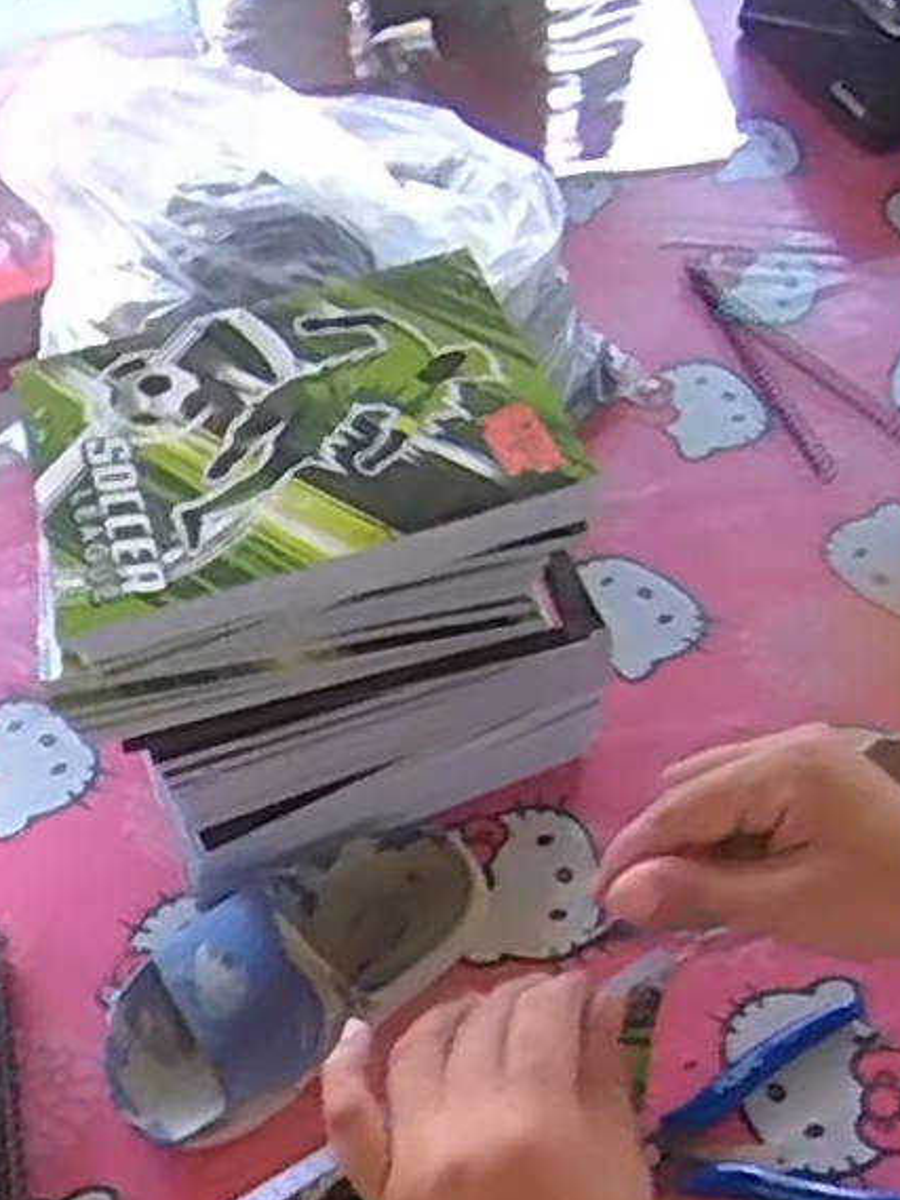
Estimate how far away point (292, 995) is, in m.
0.567
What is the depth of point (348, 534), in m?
0.540
